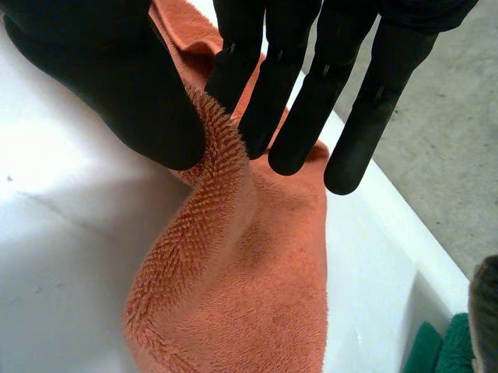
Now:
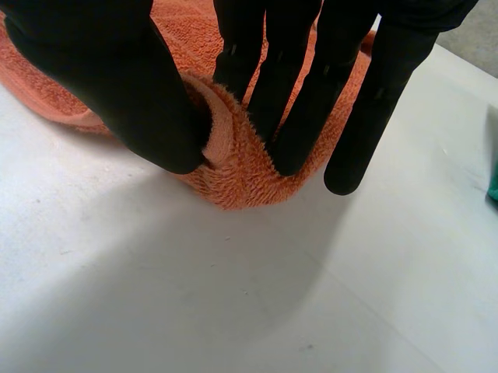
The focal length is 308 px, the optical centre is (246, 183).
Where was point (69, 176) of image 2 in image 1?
out of view
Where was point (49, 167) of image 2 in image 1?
out of view
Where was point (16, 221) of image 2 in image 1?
out of view
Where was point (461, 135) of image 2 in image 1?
[381, 315]
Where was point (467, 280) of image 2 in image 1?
out of view
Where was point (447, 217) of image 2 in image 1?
out of view
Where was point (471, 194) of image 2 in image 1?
out of view
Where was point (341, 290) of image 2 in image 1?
out of view
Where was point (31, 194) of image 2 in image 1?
out of view
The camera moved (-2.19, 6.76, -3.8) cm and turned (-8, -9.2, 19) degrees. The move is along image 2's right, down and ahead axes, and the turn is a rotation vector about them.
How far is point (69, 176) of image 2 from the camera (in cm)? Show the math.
Match in image 1: out of view, so can't triangulate
Estimated depth ≈ 12.3 cm
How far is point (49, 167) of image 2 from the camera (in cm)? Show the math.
Match in image 1: out of view, so can't triangulate
Estimated depth ≈ 12.3 cm
